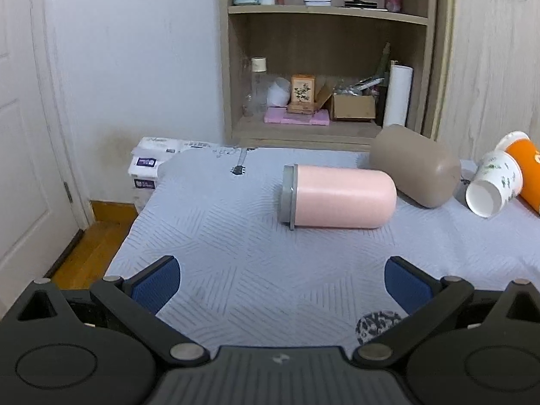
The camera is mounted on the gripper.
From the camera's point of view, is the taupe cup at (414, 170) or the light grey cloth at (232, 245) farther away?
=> That's the taupe cup.
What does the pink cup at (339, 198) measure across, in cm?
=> Best guess: 6.3 cm.
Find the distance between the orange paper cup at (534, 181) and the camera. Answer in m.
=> It's roughly 0.352 m from the lens.
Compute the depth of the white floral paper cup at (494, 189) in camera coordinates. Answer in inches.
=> I'd estimate 13.0 in.
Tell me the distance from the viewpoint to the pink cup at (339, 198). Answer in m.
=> I'd say 0.311 m.
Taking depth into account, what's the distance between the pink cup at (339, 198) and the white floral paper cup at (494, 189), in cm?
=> 20.7 cm
